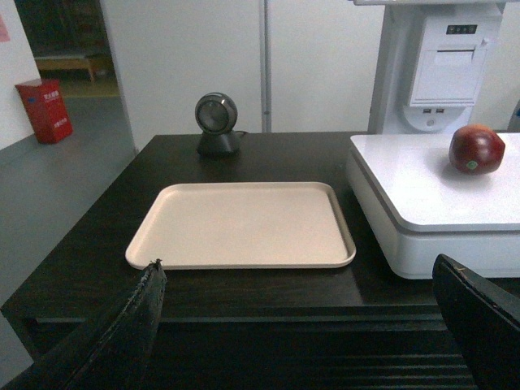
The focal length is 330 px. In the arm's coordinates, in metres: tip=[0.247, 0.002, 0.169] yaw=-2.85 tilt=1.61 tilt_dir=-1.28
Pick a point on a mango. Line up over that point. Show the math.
Mango: at (477, 149)
Where the gripper would land: below the picture
Error right in the picture ≈ 0.254 m
Error up in the picture ≈ 0.305 m
Picture right, in the arm's axes = (cos(yaw), sin(yaw)) = (cos(-2.85), sin(-2.85)) = (-0.958, -0.287)
Picture up, in the arm's axes = (-sin(yaw), cos(yaw)) = (0.287, -0.958)
Move = error right × picture right + error up × picture up = 0.254 × (-0.958, -0.287) + 0.305 × (0.287, -0.958) = (-0.156, -0.365) m
Goal = tip + move = (0.247, 0.002) + (-0.156, -0.365) = (0.091, -0.363) m
Distance to move = √((-0.156)² + (-0.365)²) = 0.397 m
Lined up before moving (within 0.02 m)? 0.397 ≥ 0.02, so no
